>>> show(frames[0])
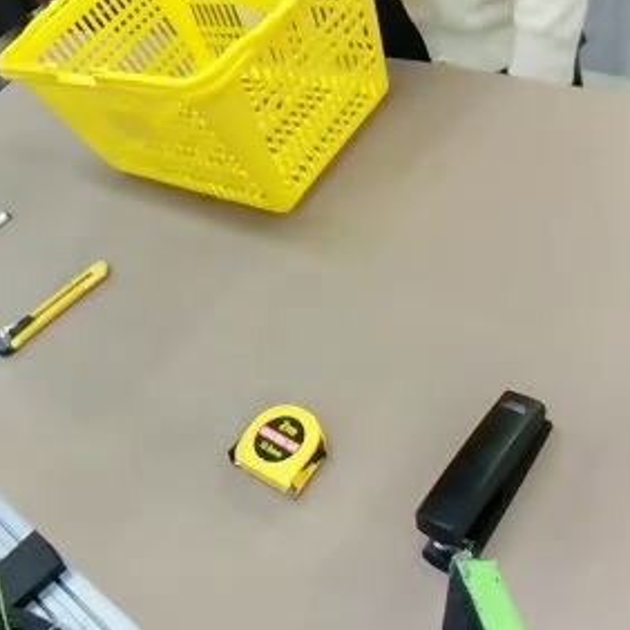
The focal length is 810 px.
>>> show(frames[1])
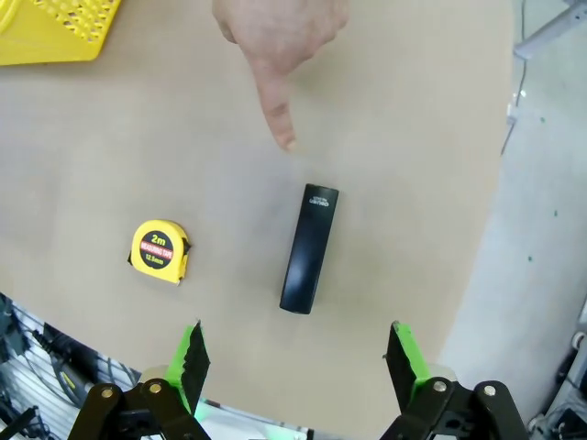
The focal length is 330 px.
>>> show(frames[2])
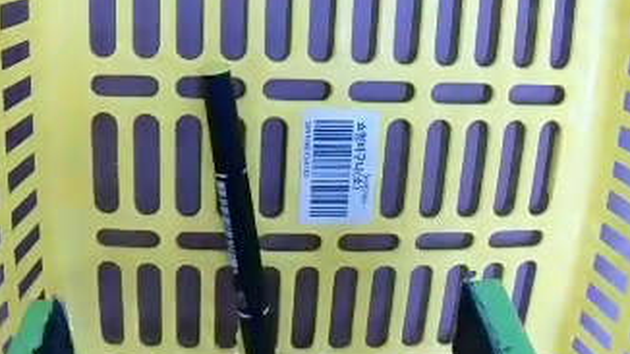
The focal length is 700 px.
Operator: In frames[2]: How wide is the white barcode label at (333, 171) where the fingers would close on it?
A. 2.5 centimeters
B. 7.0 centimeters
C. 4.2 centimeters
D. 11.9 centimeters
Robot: A.
